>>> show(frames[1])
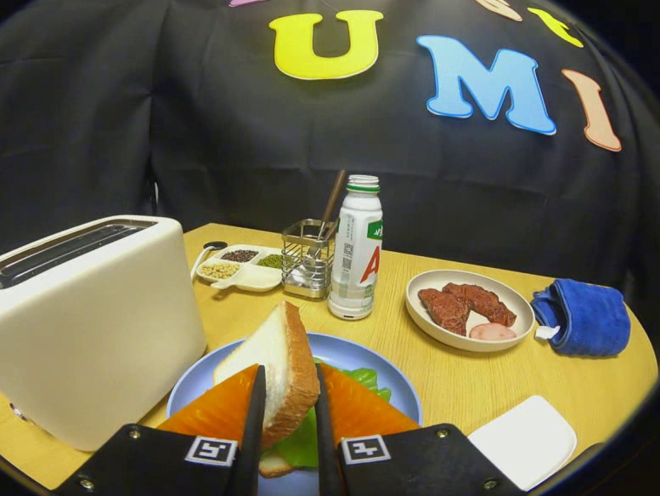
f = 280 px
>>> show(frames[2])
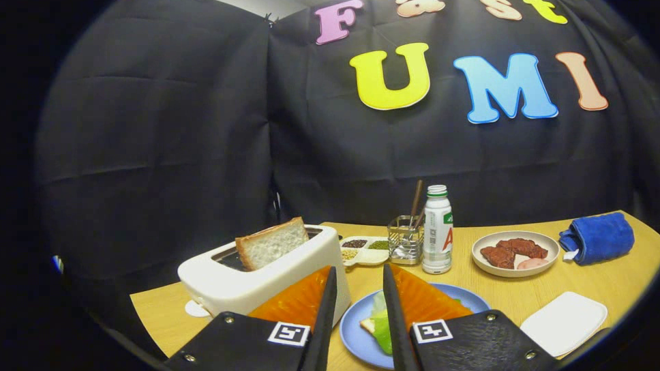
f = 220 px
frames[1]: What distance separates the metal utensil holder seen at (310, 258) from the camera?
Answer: 407 millimetres.
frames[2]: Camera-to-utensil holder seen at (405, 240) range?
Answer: 449 millimetres.
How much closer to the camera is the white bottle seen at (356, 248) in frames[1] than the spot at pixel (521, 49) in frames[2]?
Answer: 86 millimetres.
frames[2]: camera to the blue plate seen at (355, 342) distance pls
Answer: 223 millimetres.
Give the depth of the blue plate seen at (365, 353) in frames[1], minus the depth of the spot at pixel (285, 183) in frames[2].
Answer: -769 millimetres.
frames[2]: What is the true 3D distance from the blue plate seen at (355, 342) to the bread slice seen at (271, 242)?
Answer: 190 millimetres.
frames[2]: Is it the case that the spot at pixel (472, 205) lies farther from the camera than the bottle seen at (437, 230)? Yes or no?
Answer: Yes.
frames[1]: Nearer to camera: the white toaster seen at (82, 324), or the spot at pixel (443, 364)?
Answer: The white toaster seen at (82, 324).
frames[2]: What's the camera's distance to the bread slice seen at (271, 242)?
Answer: 251 millimetres.
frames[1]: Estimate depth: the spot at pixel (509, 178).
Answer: 543 millimetres.
